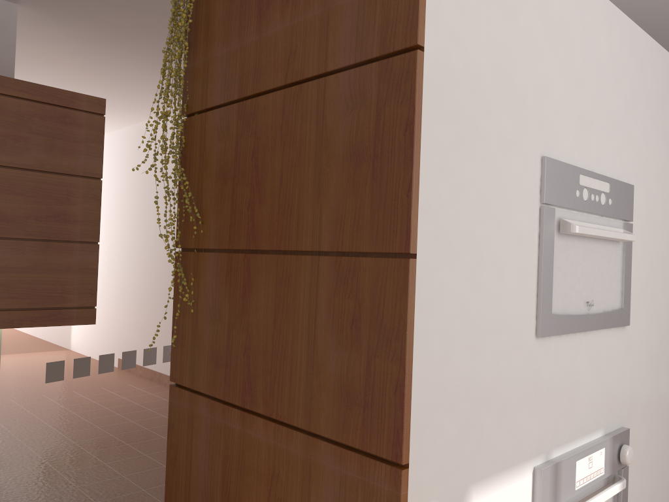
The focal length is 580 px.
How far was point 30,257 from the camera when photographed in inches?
112

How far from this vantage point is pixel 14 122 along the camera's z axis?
9.13 ft

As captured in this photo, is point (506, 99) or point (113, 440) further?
point (113, 440)

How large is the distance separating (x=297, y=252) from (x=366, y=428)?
435mm

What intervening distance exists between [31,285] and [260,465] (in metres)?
1.98

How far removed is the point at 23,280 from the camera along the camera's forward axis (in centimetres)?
282

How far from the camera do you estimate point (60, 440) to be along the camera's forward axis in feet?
11.8

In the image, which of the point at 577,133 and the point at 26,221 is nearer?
the point at 577,133

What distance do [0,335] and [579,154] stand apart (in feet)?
9.69

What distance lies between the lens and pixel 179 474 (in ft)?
5.50

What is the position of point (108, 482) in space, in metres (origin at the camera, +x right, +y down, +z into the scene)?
(-1.16, 1.19, 2.99)

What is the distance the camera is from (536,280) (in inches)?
57.0

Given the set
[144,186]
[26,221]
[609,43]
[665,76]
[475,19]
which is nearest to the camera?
[475,19]

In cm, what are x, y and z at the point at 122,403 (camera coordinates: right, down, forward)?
(-167, 120, 455)

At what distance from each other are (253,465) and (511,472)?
624mm

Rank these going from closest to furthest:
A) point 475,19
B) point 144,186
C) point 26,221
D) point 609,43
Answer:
1. point 475,19
2. point 609,43
3. point 26,221
4. point 144,186

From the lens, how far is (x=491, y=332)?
131 centimetres

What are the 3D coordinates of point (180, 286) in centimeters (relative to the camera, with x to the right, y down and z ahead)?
(-44, 10, 164)

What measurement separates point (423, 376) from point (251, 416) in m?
0.51

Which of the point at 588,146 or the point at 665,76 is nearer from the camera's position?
the point at 588,146

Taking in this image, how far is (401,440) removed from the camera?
1.10 metres

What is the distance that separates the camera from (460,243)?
47.9 inches

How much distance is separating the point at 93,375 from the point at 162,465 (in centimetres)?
266
